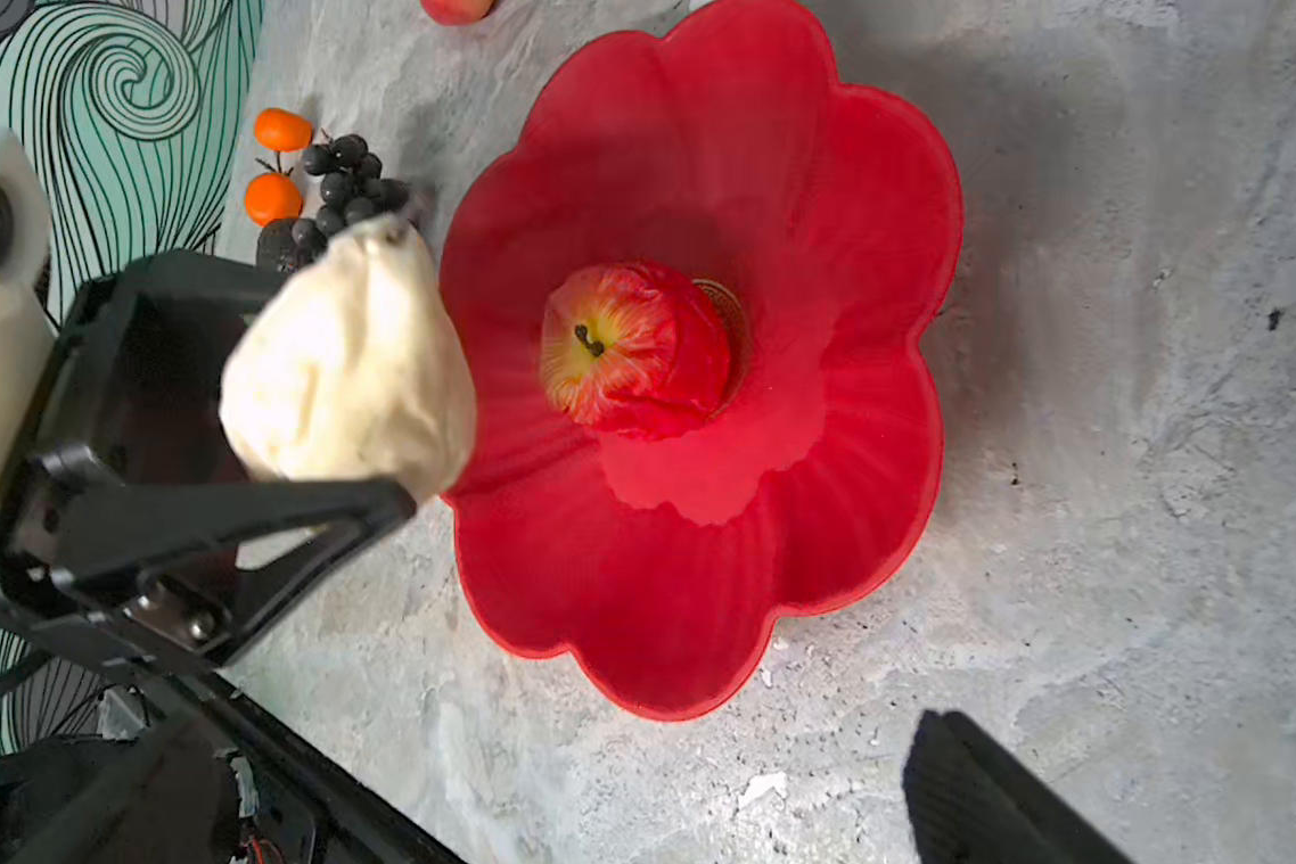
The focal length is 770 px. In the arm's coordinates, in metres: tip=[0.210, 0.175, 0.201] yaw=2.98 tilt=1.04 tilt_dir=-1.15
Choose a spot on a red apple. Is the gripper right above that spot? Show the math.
Red apple: pixel (634, 350)
Going straight down, the gripper lands at: (999, 676)
Gap right in the picture ~ -0.086 m
Gap up in the picture ~ 0.099 m
Picture right, in the arm's axes = (cos(yaw), sin(yaw)) = (cos(2.98), sin(2.98)) = (-0.987, 0.161)
Picture up, in the arm's axes = (-sin(yaw), cos(yaw)) = (-0.161, -0.987)
Move = gap right * picture right + gap up * picture up = -0.086 * (-0.987, 0.161) + 0.099 * (-0.161, -0.987) = (0.069, -0.112) m
New position = tip + move = (0.210, 0.175) + (0.069, -0.112) = (0.279, 0.063) m
Length of the move = sqrt(0.069**2 + (-0.112)**2) = 0.132 m
Lined up (within 0.02 m)? 0.132 >= 0.02, so no
